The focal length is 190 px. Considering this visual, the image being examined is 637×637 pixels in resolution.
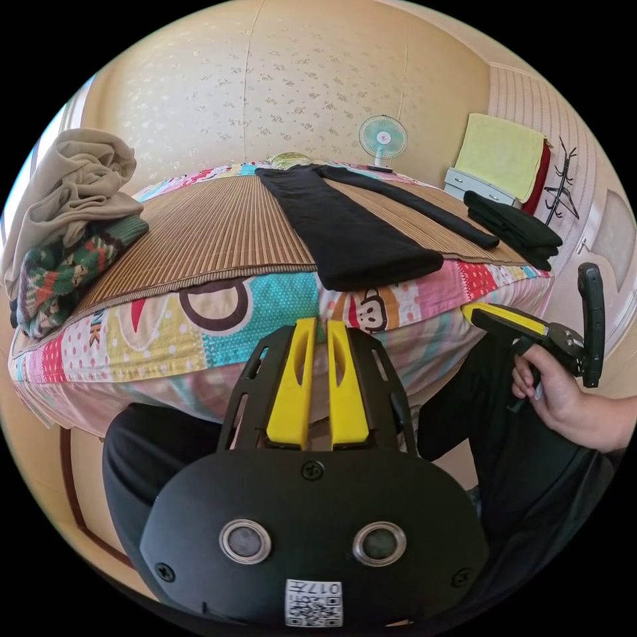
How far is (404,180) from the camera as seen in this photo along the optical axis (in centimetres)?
99.0

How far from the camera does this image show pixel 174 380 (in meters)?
0.154

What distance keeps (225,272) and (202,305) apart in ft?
0.145

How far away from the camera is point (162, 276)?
176mm

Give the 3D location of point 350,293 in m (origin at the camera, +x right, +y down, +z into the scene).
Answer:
(0.033, -0.034, 0.199)

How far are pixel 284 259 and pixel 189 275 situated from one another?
4.46 inches

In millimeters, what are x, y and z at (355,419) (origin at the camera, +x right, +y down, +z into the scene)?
(14, 37, 67)

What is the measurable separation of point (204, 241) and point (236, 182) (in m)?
0.621

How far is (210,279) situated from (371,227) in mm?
236

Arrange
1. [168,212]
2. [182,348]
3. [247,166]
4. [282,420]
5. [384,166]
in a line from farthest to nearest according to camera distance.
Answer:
[384,166]
[247,166]
[168,212]
[182,348]
[282,420]

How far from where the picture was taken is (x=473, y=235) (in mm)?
380

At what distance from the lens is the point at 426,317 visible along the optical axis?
22.0 centimetres

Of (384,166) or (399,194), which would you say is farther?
(384,166)

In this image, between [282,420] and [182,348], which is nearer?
[282,420]

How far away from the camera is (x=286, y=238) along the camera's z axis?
25.5 cm

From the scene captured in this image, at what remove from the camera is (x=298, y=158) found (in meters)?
1.085

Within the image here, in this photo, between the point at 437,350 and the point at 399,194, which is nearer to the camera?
the point at 437,350

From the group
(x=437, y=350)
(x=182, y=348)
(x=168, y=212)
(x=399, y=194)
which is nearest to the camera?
(x=182, y=348)

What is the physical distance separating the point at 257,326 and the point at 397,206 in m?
0.544

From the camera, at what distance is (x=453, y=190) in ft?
4.984

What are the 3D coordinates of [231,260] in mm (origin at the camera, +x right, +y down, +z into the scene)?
(-105, -77, 201)

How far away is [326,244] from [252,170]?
43.46 inches

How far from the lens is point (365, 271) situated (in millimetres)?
183
